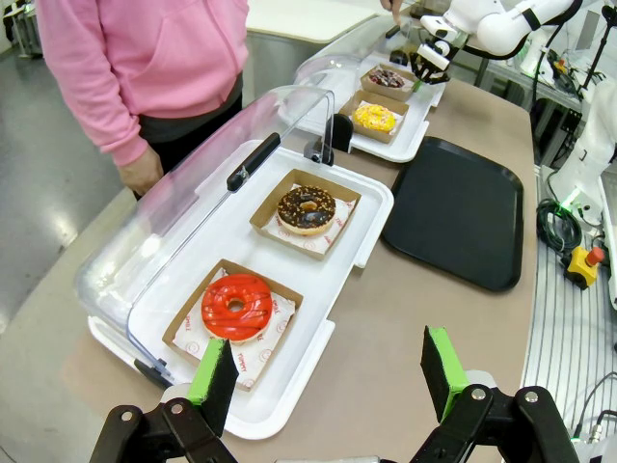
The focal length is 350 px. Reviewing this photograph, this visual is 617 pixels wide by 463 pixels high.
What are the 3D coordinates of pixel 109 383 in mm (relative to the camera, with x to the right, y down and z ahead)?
(-267, 197, 388)

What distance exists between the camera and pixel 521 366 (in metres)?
0.433

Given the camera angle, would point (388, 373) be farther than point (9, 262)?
No

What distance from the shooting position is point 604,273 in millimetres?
707

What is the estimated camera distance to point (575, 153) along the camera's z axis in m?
0.782

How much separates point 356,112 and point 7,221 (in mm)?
2102

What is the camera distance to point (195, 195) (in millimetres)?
327

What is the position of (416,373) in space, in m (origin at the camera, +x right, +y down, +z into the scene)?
(0.144, 0.182, 0.426)

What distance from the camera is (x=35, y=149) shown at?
1.935 metres

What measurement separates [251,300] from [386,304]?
0.192m

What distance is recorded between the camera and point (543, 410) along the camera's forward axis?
7.7 centimetres

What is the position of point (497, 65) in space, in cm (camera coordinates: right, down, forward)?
(94.3, -85.4, 141.6)

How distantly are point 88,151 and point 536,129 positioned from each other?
9.601 ft

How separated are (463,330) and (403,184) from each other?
0.298 m

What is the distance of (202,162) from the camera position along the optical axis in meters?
0.362

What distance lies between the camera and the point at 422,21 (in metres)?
0.709

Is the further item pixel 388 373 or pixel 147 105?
pixel 147 105

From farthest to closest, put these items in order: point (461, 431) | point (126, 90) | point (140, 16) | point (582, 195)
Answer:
point (582, 195)
point (126, 90)
point (140, 16)
point (461, 431)

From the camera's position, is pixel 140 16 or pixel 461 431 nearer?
pixel 461 431

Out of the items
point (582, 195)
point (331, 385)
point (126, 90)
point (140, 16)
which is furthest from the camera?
point (582, 195)

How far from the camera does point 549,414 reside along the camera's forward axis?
0.075m

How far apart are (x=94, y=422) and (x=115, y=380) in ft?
2.539

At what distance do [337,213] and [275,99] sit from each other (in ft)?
0.680
